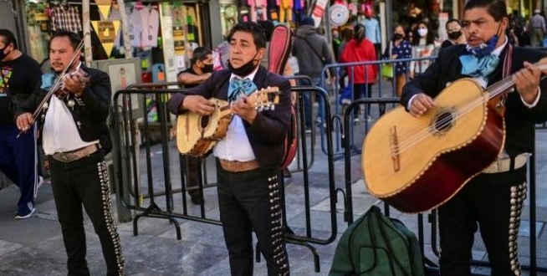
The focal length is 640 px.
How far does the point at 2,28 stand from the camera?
7.68 m

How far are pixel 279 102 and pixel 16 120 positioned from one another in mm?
1860

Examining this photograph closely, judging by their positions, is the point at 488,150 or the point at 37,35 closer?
the point at 488,150

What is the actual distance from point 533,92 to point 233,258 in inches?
73.0

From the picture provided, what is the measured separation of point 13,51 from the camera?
6156 mm

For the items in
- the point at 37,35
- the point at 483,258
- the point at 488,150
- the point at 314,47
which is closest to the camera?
the point at 488,150

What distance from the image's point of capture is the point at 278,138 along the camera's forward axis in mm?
3352

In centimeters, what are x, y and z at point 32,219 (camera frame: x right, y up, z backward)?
(-234, -79, -622)

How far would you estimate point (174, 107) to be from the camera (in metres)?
3.67

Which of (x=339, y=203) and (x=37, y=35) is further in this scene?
(x=37, y=35)

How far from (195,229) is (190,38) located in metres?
5.85

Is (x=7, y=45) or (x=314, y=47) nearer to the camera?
(x=7, y=45)

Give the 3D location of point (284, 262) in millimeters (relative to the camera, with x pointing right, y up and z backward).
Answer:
(64, -705, -3643)

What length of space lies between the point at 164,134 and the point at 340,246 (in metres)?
2.25

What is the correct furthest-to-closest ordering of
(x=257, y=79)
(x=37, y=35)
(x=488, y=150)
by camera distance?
(x=37, y=35) > (x=257, y=79) > (x=488, y=150)

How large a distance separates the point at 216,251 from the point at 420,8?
16449 millimetres

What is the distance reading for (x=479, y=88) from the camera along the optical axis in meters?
2.85

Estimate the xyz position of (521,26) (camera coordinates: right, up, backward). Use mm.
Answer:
(8619, 3881, -22312)

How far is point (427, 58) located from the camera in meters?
8.51

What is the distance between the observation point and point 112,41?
19.9 ft

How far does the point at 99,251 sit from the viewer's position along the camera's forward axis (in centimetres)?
523

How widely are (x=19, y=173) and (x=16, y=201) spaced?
2.53 ft

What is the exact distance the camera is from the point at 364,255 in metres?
3.63
